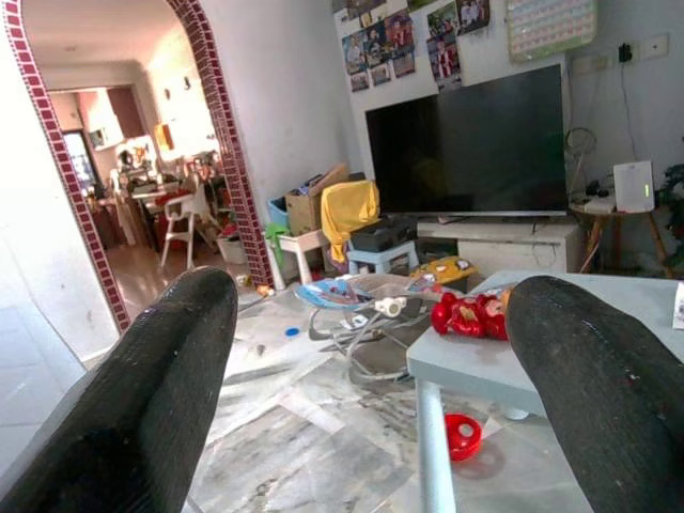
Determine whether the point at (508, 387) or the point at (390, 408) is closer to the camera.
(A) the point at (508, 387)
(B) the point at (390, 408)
(A) the point at (508, 387)
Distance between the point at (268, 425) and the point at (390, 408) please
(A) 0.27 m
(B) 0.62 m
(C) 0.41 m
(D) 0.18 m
(C) 0.41 m
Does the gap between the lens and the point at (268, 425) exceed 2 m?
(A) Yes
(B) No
(B) No
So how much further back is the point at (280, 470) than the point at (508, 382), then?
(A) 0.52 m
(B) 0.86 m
(A) 0.52 m
